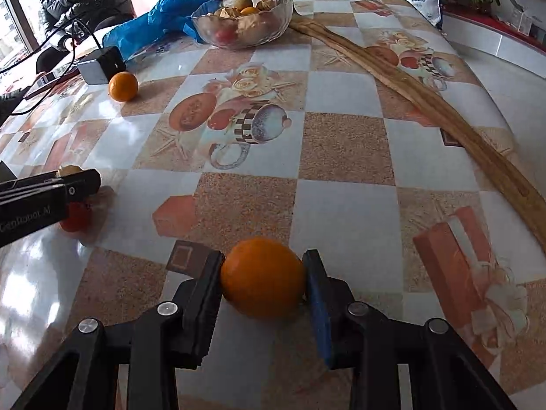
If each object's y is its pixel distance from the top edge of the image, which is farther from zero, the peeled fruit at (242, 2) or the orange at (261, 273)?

the orange

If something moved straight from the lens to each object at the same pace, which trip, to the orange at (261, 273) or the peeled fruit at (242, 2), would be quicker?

the orange

